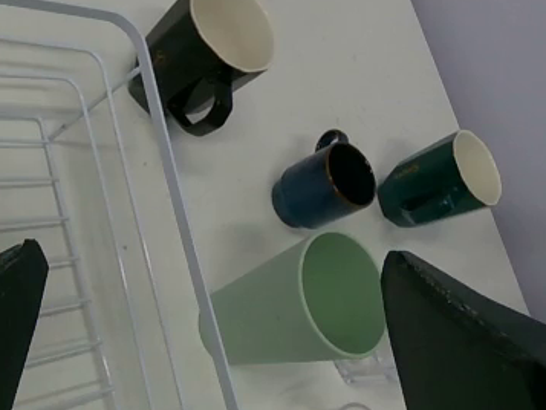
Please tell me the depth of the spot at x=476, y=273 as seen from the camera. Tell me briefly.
Seen from the camera, the spot at x=476, y=273 lies at a depth of 0.785 m.
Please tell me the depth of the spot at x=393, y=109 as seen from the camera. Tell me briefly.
Seen from the camera, the spot at x=393, y=109 lies at a depth of 0.783 m.
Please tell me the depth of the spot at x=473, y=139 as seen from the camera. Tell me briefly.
Seen from the camera, the spot at x=473, y=139 lies at a depth of 0.645 m.
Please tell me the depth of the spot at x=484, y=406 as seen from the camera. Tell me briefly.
Seen from the camera, the spot at x=484, y=406 lies at a depth of 0.093 m.
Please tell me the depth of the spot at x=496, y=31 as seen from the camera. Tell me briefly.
Seen from the camera, the spot at x=496, y=31 lies at a depth of 0.899 m.
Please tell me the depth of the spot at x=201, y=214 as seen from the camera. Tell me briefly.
Seen from the camera, the spot at x=201, y=214 lies at a depth of 0.506 m.
